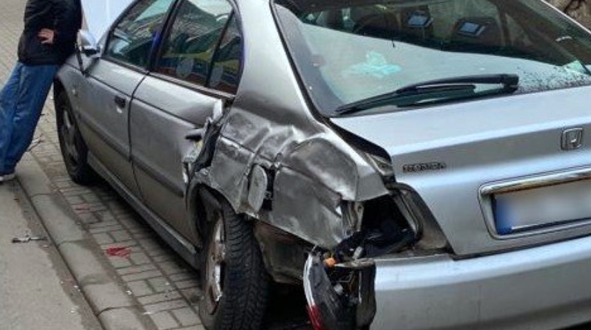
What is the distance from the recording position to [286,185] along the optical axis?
3.53 meters

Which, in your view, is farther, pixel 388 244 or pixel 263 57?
pixel 263 57

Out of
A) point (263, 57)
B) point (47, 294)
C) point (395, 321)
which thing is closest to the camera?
point (395, 321)

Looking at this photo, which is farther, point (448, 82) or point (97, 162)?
point (97, 162)

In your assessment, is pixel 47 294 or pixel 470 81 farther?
pixel 47 294

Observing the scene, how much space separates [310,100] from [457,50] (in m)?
0.73

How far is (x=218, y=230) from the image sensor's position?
4224 mm

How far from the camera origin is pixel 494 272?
3.27 metres

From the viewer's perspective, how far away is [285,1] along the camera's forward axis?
4.17 metres

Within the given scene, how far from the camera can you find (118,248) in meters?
5.63

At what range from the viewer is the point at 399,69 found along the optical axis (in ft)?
12.5

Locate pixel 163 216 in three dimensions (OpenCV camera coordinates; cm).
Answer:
(-69, 27, 498)

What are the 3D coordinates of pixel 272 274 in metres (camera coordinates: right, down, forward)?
(-0.09, 0.45, 3.91)

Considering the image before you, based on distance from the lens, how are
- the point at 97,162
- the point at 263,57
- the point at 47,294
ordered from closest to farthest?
the point at 263,57
the point at 47,294
the point at 97,162

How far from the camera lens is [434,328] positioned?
3.27 meters

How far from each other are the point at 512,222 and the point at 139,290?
7.58 feet

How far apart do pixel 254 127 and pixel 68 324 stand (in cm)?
154

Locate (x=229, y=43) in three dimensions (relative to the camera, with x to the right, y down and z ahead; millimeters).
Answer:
(-302, -550, 4336)

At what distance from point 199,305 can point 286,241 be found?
1007mm

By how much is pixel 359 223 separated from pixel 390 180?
7.3 inches

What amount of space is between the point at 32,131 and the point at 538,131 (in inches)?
174

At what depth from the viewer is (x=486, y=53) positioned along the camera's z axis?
3.97 m

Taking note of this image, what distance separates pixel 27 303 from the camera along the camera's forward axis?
16.0 feet
